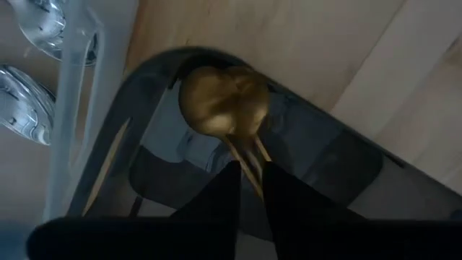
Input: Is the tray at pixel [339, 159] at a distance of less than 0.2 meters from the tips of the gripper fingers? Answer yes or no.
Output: Yes
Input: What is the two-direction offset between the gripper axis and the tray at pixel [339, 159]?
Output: 0.073 meters to the right and 0.026 meters down
